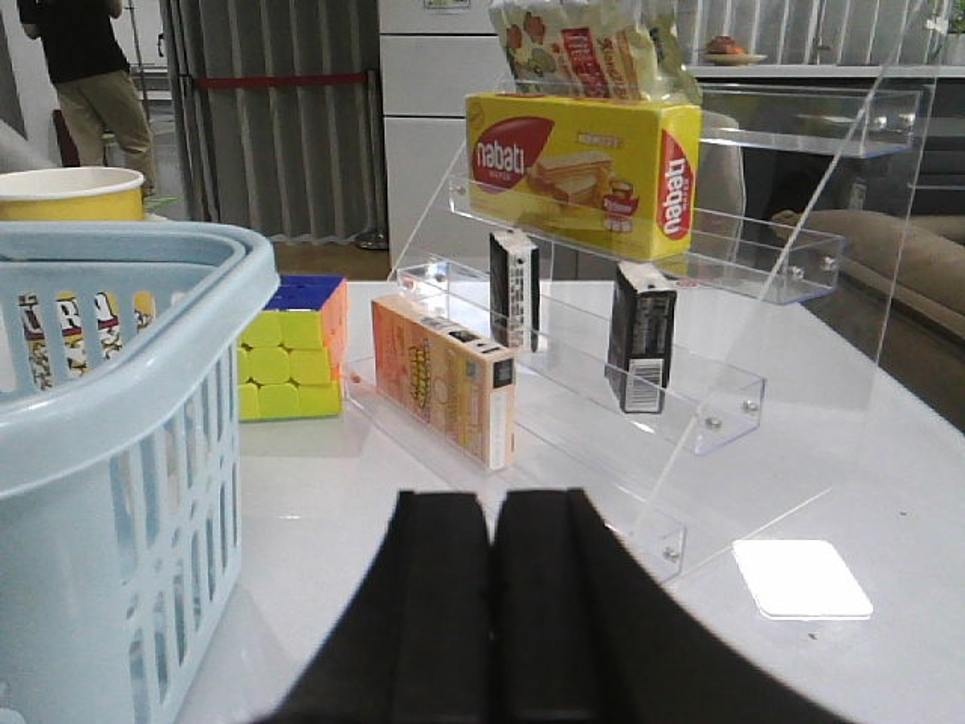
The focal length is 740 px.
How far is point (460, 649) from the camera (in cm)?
7.9
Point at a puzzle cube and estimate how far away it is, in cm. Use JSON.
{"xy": [293, 346], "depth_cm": 55.3}
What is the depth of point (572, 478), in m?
0.503
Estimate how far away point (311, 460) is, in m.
0.524
